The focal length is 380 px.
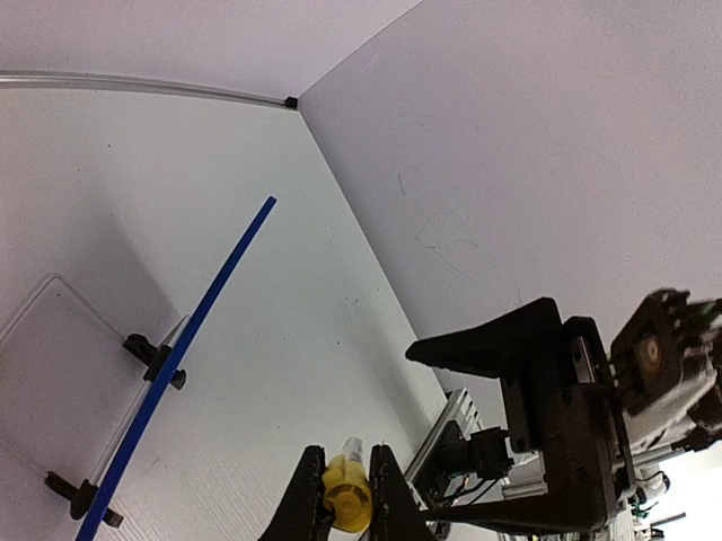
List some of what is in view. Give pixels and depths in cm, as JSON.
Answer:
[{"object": "yellow cap", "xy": [348, 496], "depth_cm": 7.5}]

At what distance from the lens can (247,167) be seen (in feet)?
1.93

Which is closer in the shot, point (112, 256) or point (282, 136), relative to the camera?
point (112, 256)

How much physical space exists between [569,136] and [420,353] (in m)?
0.60

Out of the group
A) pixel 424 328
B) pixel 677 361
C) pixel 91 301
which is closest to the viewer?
pixel 677 361

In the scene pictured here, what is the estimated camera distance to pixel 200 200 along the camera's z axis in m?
0.48

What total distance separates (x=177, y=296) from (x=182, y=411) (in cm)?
12.8

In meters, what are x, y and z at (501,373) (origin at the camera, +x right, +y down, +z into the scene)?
(0.088, 0.064, 0.207)

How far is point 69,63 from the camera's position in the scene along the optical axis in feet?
1.23

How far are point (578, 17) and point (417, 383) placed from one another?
758 millimetres

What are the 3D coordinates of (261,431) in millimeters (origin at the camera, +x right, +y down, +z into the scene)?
(-104, 194, 408)

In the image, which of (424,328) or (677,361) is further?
(424,328)

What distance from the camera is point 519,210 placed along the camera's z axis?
65.5 centimetres

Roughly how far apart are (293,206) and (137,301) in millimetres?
338

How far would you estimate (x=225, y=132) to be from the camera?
0.58 m

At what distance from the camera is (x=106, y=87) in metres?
0.42

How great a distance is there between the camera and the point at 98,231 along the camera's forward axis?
35.1cm

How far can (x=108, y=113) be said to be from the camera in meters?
0.41
